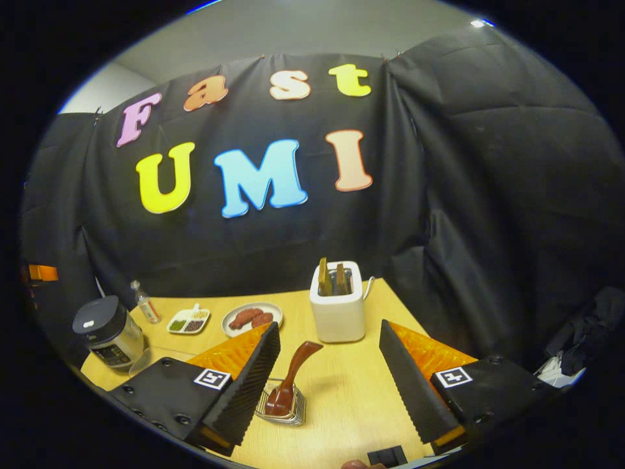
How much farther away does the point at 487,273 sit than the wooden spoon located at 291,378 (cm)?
My estimate is 31.7 centimeters.
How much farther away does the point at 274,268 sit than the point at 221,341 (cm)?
My estimate is 39.1 centimeters.
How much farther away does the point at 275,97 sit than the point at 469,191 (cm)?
My estimate is 14.3 centimeters.
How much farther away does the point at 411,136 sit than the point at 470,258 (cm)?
My estimate is 15.1 centimeters.
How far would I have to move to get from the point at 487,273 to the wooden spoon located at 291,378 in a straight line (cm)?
Straight line: 77.5 centimeters.
